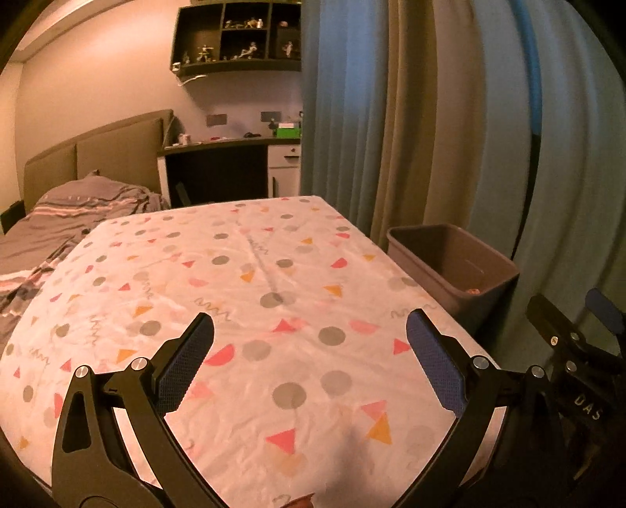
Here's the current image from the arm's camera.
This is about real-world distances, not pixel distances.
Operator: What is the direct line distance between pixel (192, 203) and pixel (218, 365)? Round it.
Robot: approx. 67 inches
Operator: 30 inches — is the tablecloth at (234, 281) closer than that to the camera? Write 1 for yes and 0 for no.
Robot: 1
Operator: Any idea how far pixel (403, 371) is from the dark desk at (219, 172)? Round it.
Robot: approx. 65 inches
